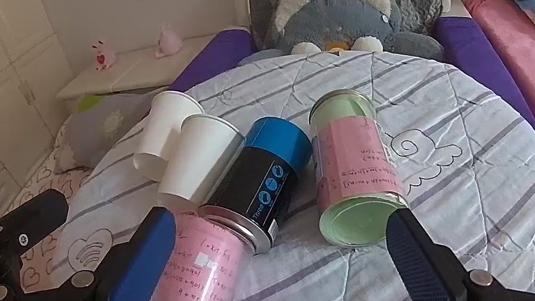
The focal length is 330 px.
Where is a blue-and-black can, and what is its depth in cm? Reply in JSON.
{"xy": [254, 191], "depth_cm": 23.9}
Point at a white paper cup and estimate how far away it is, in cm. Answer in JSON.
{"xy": [172, 107], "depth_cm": 35.5}
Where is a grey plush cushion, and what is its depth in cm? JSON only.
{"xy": [101, 119], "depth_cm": 113.2}
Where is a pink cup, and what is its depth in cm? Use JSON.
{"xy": [201, 275], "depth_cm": 19.3}
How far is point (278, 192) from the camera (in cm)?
24.9
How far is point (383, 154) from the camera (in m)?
0.23
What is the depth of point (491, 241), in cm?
20.3
